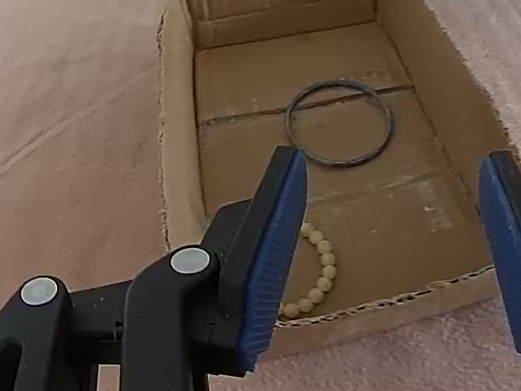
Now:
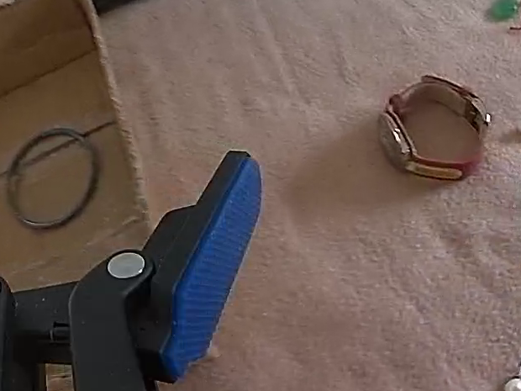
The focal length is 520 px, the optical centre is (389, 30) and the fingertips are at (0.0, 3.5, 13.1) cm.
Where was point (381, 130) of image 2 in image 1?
out of view
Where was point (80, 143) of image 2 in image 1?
[371, 98]
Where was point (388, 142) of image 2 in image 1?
out of view
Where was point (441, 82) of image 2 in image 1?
out of view
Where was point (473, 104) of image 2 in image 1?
out of view
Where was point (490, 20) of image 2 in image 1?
out of view
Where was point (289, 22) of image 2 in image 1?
out of view
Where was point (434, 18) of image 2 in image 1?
out of view
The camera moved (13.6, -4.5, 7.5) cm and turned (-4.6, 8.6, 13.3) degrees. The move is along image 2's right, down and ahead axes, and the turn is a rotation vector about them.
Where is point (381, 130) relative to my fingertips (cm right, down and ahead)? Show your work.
Match in image 1: out of view, so can't triangulate
Depth ~ 28.0 cm
Right of the camera = (x - centre x) * depth / focal length = (381 - 389) * 28.0 / 520 = -0.4 cm
Down from the camera = (y - centre y) * depth / focal length = (130 - 30) * 28.0 / 520 = 5.4 cm
Offset = (right, down, depth) - fingertips = (-0.4, 5.4, 28.0) - (0.0, 3.5, 13.1) = (-0.4, 1.9, 14.9) cm
Is that point where the fingertips would close? no
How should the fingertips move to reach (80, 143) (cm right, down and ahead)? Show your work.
Match in image 1: (371, 98)
Lens distortion: too large to triangulate
Depth ~ 28.0 cm
Right of the camera ~ -19.5 cm
Down from the camera ~ 7.1 cm
Offset = (right, down, depth) - fingertips = (-19.5, 7.1, 28.0) - (0.0, 3.5, 13.1) = (-19.5, 3.6, 14.9) cm
Is that point where the fingertips would close? no
